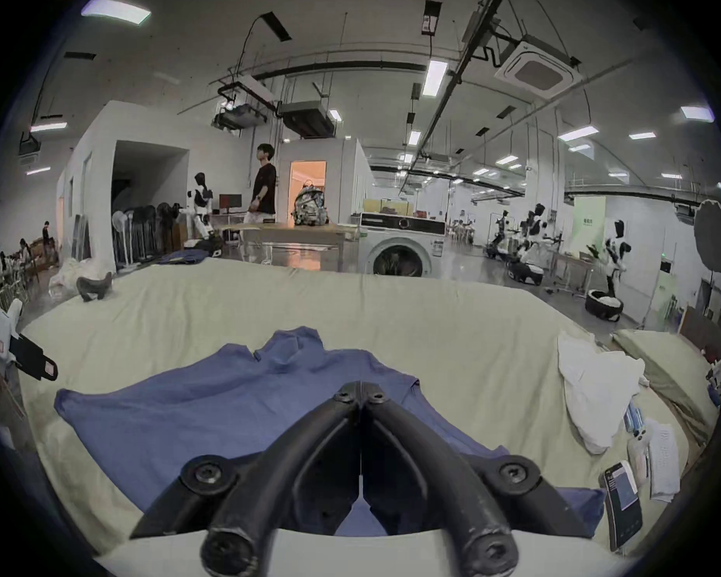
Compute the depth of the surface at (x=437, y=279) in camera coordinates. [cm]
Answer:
Estimated at 96.7 cm.
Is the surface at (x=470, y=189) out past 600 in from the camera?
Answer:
no
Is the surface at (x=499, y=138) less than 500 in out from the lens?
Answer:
yes
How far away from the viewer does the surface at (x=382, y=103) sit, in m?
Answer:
Depth: 5.738 m.
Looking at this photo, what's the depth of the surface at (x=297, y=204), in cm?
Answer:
Depth: 145.1 cm.
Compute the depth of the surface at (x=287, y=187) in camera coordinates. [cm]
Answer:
It's about 605.6 cm away.
